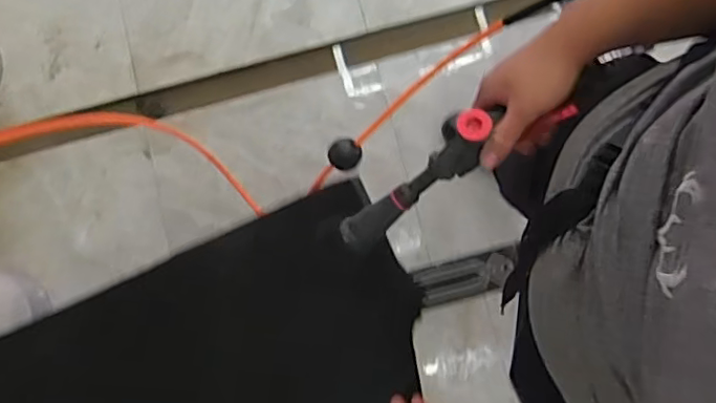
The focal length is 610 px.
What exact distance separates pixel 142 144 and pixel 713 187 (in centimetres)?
139.8

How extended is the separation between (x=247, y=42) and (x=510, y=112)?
111.8cm

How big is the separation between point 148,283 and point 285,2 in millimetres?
962

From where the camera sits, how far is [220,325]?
79.8 cm

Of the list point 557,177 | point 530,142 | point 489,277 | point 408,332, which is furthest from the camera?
point 489,277

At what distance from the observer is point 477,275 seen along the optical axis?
1396mm

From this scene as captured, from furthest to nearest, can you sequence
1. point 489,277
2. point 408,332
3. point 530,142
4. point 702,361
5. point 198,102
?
point 198,102
point 489,277
point 408,332
point 530,142
point 702,361

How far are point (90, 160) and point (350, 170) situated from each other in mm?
808

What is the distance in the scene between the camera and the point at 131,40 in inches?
59.16

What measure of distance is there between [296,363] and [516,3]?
110.9 cm

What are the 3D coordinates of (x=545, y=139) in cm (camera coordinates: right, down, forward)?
(19.1, -6.3, 61.4)

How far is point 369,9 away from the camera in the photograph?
151.9 cm

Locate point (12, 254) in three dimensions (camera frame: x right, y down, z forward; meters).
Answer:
(-0.831, 0.127, 1.499)

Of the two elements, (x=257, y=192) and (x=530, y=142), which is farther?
(x=257, y=192)

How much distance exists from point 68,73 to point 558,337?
1.436 m

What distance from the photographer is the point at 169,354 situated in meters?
0.793

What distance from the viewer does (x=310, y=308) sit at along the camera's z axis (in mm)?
801

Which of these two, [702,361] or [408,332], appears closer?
[702,361]

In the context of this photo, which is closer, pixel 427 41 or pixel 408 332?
pixel 408 332

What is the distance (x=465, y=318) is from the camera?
1445mm

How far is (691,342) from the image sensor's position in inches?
11.60

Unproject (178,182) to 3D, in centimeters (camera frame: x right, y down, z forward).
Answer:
(-42.9, -4.7, 147.9)

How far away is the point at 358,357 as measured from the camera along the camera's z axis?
800mm
